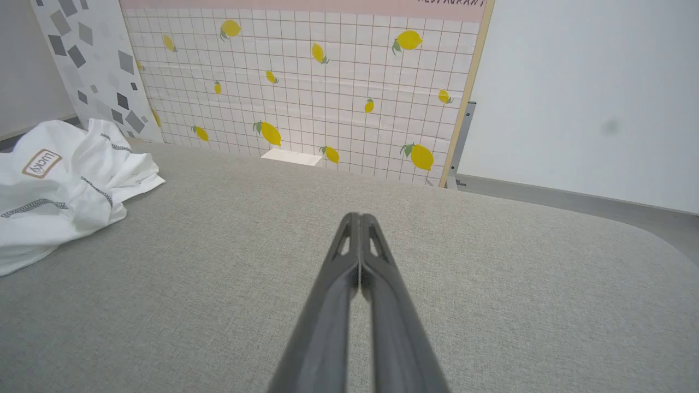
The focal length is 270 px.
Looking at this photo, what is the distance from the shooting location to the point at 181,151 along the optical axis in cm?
54.2

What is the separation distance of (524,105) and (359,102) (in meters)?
0.589

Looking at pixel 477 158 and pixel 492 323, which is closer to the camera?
pixel 492 323

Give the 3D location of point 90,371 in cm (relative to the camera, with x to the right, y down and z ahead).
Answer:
(-20.9, 14.2, 20.3)

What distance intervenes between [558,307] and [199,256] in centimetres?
38.5

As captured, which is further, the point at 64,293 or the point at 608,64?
the point at 608,64

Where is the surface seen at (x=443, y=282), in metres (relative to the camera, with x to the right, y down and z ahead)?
(0.099, 0.093, 0.286)

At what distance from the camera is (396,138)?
93.5 centimetres

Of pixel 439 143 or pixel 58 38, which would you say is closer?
pixel 439 143

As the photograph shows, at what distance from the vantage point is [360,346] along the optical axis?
225 millimetres

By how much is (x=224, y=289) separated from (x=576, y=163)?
1241 mm

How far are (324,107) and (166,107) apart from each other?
71.2 centimetres

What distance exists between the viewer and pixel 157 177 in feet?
1.359

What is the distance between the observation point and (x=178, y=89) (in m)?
1.059

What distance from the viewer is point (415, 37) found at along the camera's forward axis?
2.521 ft

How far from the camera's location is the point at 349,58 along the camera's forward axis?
842 millimetres

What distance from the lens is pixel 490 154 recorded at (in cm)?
105.9
